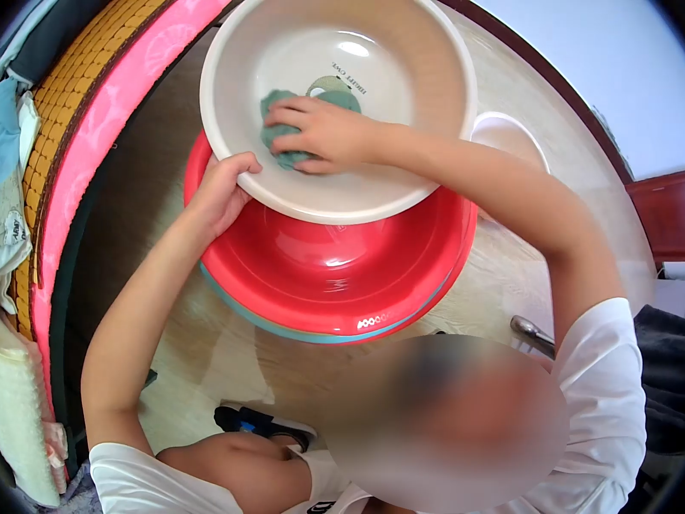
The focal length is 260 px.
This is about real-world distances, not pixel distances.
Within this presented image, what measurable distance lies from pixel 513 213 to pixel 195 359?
2.442ft

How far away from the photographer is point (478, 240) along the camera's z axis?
2.229ft

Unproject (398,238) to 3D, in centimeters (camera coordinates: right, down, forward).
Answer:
(10.4, -3.4, 48.3)

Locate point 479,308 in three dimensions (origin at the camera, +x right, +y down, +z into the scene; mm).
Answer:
(396, 148, 676)

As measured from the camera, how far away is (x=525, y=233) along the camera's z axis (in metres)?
0.224

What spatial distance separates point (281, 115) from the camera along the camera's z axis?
1.008 feet

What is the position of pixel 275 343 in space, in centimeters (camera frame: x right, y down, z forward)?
(-17.3, 22.4, 64.4)

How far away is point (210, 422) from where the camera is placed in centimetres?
55.4

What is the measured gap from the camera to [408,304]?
0.340m

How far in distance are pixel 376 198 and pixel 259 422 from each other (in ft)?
2.033

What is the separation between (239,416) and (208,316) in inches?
11.18

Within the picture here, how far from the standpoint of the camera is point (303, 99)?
0.301m

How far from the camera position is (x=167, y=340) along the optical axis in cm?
58.2

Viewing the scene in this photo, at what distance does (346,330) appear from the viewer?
12.76 inches

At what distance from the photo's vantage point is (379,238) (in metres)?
0.496
